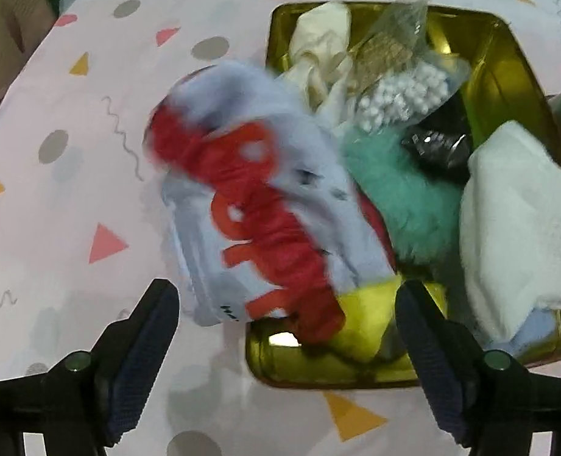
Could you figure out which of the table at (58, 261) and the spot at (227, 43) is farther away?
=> the spot at (227, 43)
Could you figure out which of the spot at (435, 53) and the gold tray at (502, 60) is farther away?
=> the gold tray at (502, 60)
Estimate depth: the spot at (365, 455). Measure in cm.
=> 16.5 cm
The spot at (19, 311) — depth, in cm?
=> 20.5 cm
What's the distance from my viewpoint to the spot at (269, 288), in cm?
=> 13.4 cm
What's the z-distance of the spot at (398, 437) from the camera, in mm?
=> 166 mm
